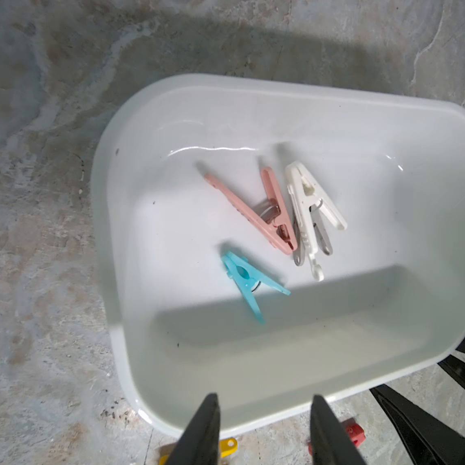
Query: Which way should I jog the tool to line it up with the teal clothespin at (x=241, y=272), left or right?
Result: left
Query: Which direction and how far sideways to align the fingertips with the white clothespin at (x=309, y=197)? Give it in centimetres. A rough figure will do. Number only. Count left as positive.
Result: -3
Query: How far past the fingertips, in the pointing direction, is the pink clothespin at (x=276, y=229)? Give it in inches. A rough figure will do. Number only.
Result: 5
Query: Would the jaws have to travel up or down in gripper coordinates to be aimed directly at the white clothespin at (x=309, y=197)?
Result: up
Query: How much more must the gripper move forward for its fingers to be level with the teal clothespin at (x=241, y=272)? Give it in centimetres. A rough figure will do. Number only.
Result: 11
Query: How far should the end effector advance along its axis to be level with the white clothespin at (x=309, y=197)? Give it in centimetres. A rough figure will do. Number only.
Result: 13
